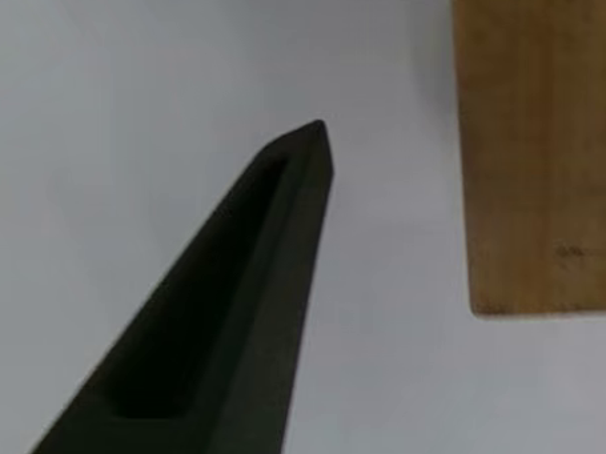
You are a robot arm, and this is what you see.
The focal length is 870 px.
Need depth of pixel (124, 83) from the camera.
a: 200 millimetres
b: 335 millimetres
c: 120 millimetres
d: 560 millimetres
a
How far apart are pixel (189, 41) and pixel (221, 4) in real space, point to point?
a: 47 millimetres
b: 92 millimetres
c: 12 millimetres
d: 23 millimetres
c
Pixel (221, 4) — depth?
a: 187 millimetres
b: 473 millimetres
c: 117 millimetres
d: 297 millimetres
a
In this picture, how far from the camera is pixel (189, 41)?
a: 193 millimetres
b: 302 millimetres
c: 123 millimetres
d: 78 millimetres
a
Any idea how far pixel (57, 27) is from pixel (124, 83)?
18 millimetres.
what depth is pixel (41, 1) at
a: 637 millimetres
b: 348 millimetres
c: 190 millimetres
c
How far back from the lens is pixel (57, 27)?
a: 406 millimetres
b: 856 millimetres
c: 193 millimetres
c
